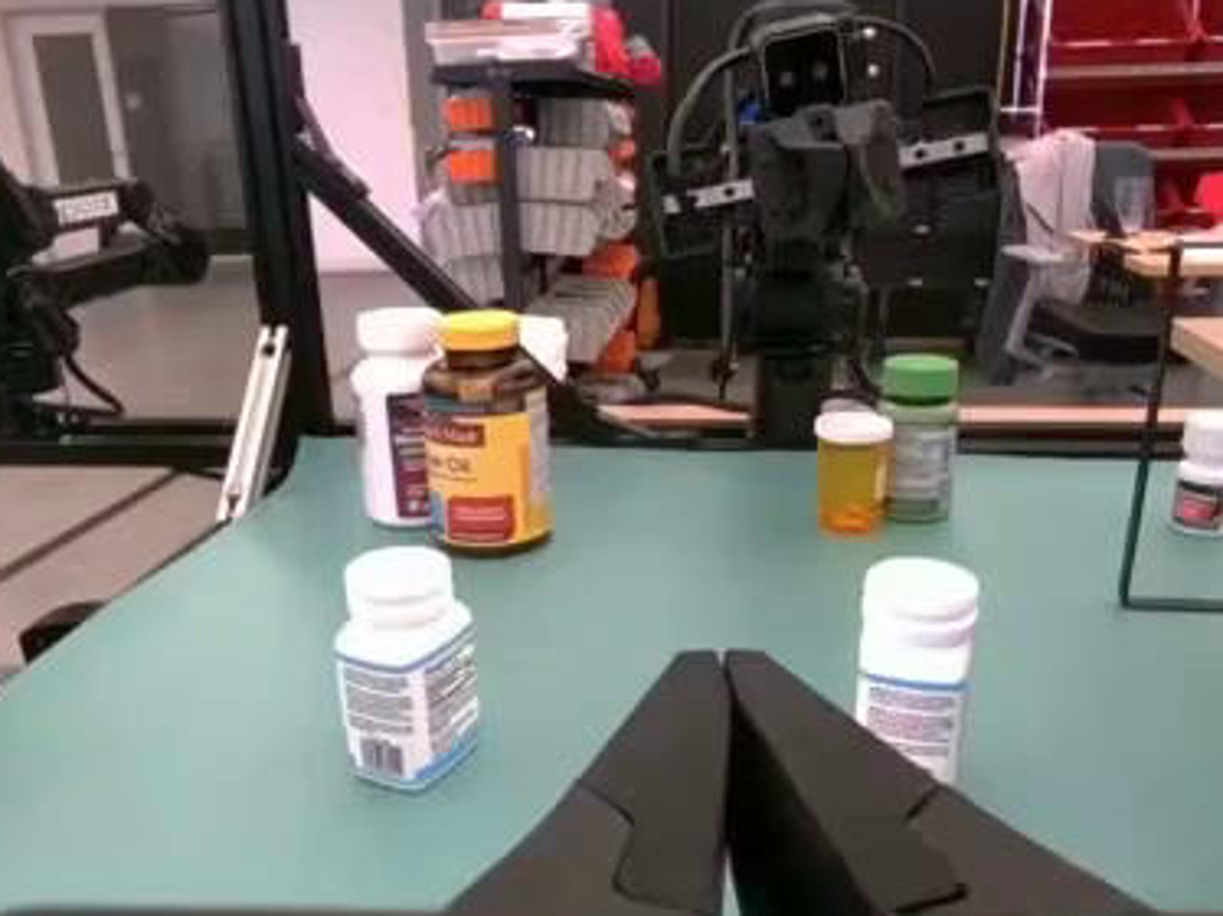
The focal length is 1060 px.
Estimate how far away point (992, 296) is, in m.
3.36
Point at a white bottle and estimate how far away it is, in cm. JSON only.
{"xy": [407, 639], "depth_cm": 38.4}
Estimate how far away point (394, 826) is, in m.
0.38
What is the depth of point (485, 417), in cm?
58.8
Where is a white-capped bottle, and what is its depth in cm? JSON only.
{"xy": [1214, 433], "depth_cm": 60.2}
